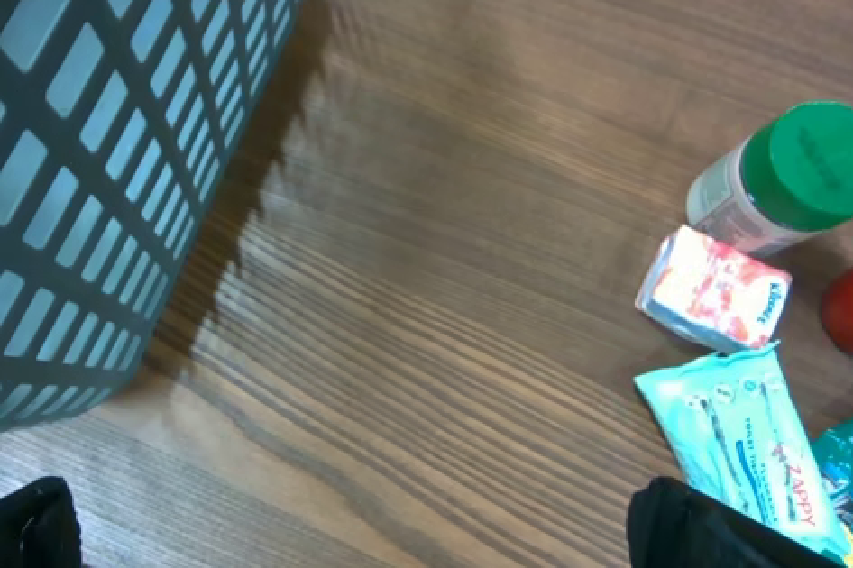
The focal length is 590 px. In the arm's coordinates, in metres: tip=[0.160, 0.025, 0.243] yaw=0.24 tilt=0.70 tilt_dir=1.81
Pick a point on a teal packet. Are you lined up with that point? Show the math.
Teal packet: pixel (718, 401)
Where the gripper would land if lowered straight down: (357, 466)
Offset right in the image ~ 0.204 m
Offset up in the image ~ 0.038 m
Image right, in the arm's axes = (cos(yaw), sin(yaw)) = (cos(0.24), sin(0.24)) = (0.971, 0.238)
Image up, in the arm's axes = (-sin(yaw), cos(yaw)) = (-0.238, 0.971)
Move = offset right * image right + offset up * image up = 0.204 * (0.971, 0.238) + 0.038 * (-0.238, 0.971) = (0.189, 0.085) m
New position = tip + move = (0.160, 0.025) + (0.189, 0.085) = (0.349, 0.110) m
Length of the move = sqrt(0.189**2 + 0.085**2) = 0.207 m
Lined up (within 0.02 m)? 0.207 >= 0.02, so no
